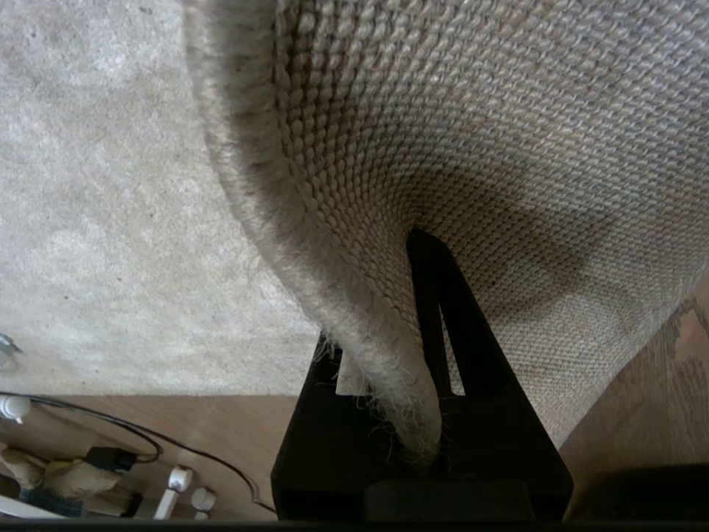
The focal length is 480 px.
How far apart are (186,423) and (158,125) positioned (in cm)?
61.0

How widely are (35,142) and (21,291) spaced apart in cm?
25.8

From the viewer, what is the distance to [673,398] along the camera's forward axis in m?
0.39

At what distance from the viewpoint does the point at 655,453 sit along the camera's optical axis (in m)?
0.47

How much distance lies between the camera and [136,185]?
1.073ft

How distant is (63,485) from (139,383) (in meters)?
0.82

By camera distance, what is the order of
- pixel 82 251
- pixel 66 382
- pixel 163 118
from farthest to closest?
pixel 66 382
pixel 82 251
pixel 163 118

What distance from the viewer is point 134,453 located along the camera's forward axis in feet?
3.31

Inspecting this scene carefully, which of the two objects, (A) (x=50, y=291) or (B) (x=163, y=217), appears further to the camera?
(A) (x=50, y=291)

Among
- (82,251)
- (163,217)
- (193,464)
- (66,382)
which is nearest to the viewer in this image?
(163,217)

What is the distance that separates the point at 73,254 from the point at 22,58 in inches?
7.69

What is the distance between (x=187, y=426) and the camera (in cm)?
78.0

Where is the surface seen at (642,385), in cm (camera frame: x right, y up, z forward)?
(23.1, -9.6, 38.3)

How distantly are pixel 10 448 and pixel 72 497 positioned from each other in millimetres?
261

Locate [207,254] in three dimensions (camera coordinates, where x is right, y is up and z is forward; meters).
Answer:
(-0.115, 0.009, 0.371)

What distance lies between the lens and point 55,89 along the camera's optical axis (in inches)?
10.89

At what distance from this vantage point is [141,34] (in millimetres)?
237

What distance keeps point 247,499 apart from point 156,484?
271 mm

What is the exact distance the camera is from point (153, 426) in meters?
0.83

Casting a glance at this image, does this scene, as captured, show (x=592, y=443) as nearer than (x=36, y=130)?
No

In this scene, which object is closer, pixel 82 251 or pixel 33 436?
pixel 82 251

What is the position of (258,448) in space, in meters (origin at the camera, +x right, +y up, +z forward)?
(-0.158, -0.297, 0.775)

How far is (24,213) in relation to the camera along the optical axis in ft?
1.26
